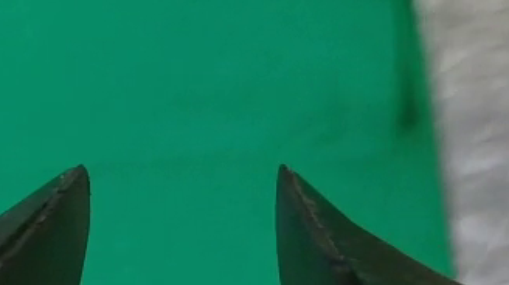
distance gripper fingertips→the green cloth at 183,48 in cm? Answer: 12.1
